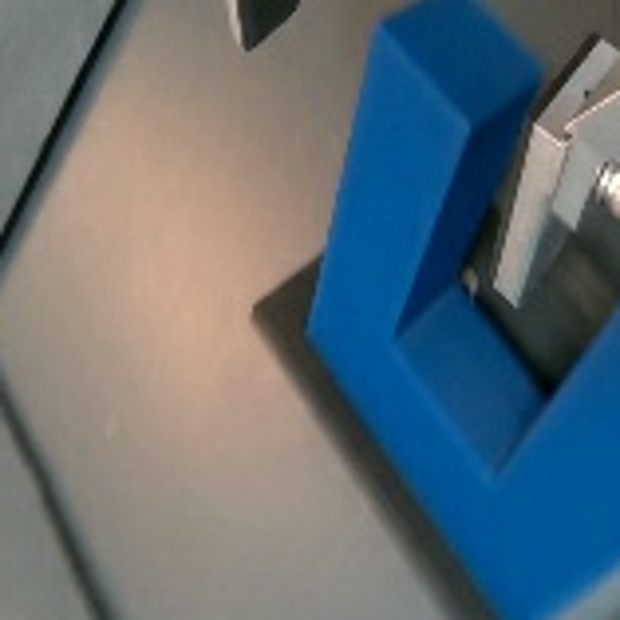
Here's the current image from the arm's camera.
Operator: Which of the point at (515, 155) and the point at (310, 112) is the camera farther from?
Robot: The point at (310, 112).
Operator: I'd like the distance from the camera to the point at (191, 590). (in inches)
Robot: 11 inches.
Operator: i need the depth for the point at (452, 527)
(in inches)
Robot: 7 inches.
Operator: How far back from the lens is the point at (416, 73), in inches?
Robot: 5 inches.
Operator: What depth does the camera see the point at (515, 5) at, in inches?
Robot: 8 inches.
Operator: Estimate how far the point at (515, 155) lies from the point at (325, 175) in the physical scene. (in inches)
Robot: 3 inches.
